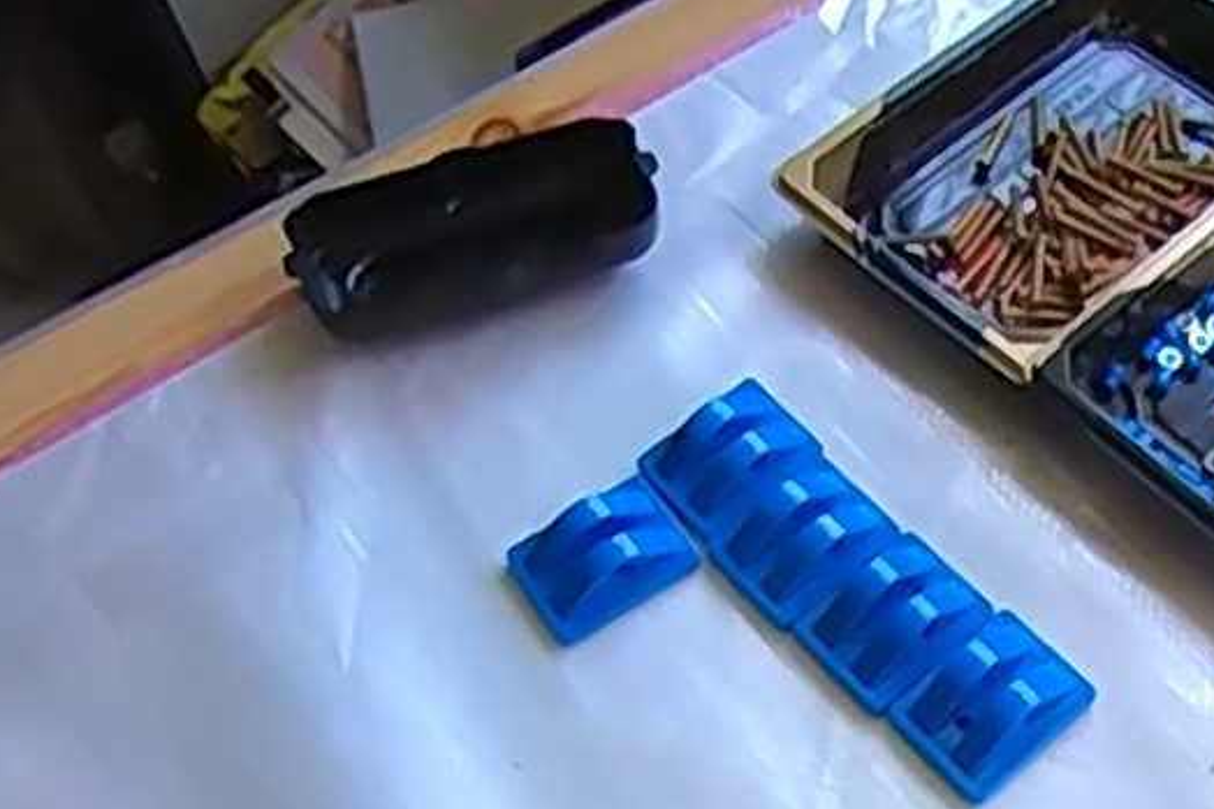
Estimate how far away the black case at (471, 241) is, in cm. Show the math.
Endpoints: (284, 270), (654, 179)
Actual span ≈ 11.7 cm
Span in pixels = √((654 − 284)² + (270 − 179)²) = 381 px
Focal length ≈ 1540 px
Depth = focal length × actual span / span in pixels = 1540 × 11.7 / 381 = 47.3 cm
